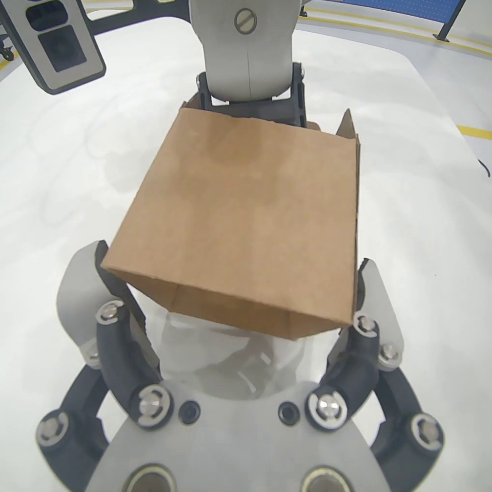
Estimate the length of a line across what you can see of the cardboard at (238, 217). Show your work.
Physical size: about 8.6 cm
Edge pixels: (129, 209), (356, 227)
Size in the image = sqrt((356 - 129)^2 + (227 - 209)^2) = 228 px
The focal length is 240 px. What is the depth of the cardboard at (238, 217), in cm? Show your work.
Depth = focal length * physical size / size in the image = 240 * 8.6 / 228 = 9.1 cm
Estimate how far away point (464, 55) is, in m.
2.023
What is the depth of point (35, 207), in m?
0.175
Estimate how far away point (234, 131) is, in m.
0.105
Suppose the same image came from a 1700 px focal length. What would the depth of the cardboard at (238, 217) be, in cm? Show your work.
Depth = focal length * physical size / size in the image = 1700 * 8.6 / 228 = 64.1 cm
